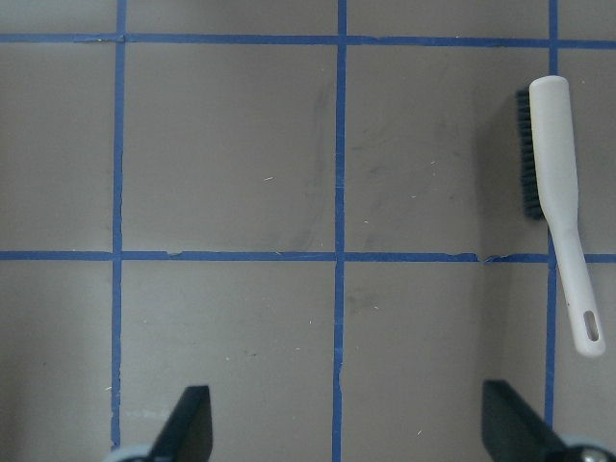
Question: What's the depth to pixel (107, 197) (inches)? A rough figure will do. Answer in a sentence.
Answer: The camera is separated from pixel (107, 197) by 19 inches.

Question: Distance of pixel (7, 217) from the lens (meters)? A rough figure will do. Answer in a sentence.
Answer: In camera coordinates, pixel (7, 217) has a depth of 0.49 meters.

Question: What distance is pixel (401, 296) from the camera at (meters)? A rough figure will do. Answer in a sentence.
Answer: The estimated depth of pixel (401, 296) from the camera is 0.49 meters.

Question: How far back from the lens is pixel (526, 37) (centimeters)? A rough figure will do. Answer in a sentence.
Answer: Pixel (526, 37) sits 49 centimeters from the camera.

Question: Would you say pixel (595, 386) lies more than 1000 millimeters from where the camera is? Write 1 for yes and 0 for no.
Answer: 0

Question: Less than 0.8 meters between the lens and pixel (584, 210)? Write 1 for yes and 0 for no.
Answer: 1

